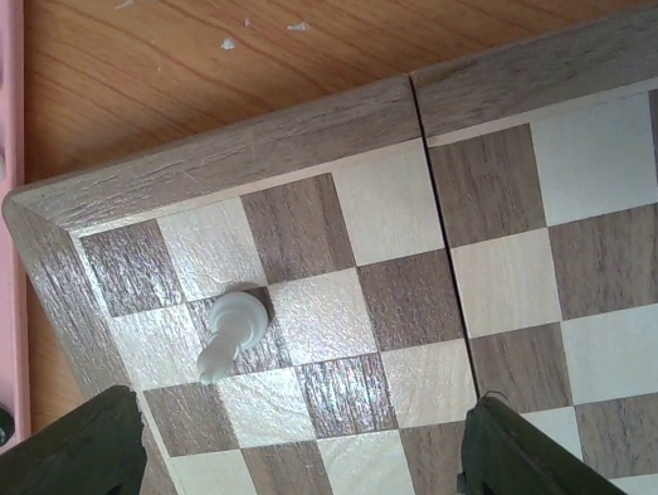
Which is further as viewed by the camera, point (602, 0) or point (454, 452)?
point (454, 452)

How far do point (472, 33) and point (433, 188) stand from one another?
0.171 feet

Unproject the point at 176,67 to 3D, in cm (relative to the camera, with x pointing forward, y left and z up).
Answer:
(16.7, 5.3, 6.2)

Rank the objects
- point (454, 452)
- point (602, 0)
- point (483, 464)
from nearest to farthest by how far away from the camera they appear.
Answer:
point (483, 464) → point (602, 0) → point (454, 452)

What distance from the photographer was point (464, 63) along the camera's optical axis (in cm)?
13.5

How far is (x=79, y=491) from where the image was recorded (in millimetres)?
68

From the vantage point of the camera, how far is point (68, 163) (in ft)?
0.597

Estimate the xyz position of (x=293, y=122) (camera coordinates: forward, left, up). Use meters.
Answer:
(0.144, 0.010, 0.036)

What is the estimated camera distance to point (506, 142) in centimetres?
14.0

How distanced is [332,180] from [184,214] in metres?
0.049

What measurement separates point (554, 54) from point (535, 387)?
101 millimetres

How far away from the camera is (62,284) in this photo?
0.558ft

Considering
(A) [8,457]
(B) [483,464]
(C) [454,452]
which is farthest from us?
(C) [454,452]

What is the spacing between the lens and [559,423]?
165mm

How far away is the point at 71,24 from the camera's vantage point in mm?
166

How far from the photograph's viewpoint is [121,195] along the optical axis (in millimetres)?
157

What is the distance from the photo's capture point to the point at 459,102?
0.452 feet

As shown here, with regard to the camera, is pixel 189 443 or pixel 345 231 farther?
pixel 189 443

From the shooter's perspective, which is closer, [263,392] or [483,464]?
[483,464]

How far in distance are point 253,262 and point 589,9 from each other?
0.128 m

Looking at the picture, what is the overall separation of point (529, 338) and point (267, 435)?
97 mm

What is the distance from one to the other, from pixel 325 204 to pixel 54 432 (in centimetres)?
9.9

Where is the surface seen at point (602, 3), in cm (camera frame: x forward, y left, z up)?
(15.0, -8.1, 7.3)
